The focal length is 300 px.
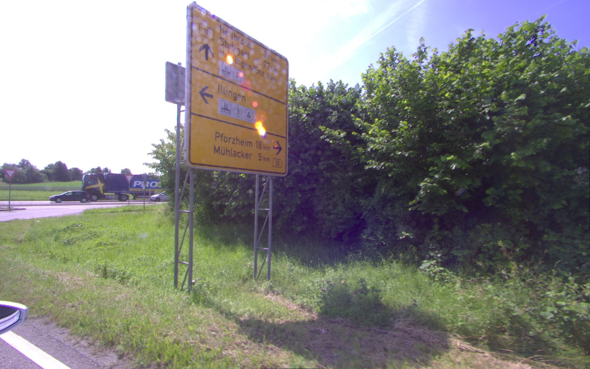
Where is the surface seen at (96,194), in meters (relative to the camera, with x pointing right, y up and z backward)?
(-28.75, -0.56, -43.48)

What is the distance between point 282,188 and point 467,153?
15.0ft

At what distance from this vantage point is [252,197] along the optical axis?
32.7 feet

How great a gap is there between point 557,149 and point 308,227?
5.96 metres

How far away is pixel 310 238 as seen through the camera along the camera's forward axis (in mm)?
8834

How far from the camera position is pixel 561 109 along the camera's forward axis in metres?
5.37

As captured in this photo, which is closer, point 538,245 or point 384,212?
point 538,245

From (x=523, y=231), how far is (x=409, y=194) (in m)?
2.35

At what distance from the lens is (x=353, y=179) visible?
8488 millimetres

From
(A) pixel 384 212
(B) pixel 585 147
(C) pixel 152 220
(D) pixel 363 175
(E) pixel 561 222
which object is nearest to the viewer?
(B) pixel 585 147

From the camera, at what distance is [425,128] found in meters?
6.58

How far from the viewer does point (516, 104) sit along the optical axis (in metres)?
5.40

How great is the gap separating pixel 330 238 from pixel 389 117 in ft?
11.0

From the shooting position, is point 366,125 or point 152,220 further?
point 152,220

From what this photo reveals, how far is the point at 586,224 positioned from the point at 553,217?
1077mm

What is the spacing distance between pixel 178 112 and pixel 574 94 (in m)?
6.68

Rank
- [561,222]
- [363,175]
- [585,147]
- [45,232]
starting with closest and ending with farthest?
[585,147] < [561,222] < [363,175] < [45,232]

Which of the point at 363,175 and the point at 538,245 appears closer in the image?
the point at 538,245

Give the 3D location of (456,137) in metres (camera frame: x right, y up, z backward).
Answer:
(3.67, 1.14, -6.85)

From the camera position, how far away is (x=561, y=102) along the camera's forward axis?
5512 mm

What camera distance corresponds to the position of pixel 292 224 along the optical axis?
31.4 ft

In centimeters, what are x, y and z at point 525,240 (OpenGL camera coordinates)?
(414, -87, -543)

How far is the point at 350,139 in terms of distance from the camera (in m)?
8.87
